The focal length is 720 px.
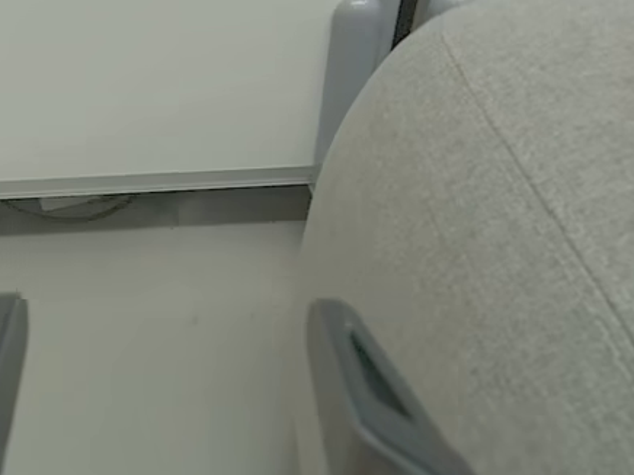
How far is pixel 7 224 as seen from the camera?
0.700 metres

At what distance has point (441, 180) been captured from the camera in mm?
260

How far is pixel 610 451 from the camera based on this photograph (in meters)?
0.165

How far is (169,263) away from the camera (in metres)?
0.685

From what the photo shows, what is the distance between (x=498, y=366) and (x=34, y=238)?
0.591 m

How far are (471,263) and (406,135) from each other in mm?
83

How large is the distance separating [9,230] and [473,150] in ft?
1.869

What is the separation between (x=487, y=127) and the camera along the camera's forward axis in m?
0.261

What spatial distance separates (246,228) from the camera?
2.433ft

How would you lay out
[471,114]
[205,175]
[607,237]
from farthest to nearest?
[205,175], [471,114], [607,237]

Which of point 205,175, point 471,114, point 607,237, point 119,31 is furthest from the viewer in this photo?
point 205,175

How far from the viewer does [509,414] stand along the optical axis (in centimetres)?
19.0

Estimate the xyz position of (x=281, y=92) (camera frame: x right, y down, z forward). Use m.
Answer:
(-0.034, -0.128, 0.642)

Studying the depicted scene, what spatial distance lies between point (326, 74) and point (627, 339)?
494 millimetres

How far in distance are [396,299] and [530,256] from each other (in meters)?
0.056

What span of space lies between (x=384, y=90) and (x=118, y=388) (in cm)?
35.0

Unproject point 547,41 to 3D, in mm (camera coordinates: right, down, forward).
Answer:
(83, -73, 290)

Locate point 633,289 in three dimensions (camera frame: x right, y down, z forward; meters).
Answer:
(0.075, 0.013, 0.189)

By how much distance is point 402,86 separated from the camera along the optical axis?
320 mm

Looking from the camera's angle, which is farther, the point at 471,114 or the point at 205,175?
the point at 205,175

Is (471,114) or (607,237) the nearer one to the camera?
(607,237)

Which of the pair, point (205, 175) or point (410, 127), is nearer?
point (410, 127)

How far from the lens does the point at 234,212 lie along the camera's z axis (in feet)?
2.490
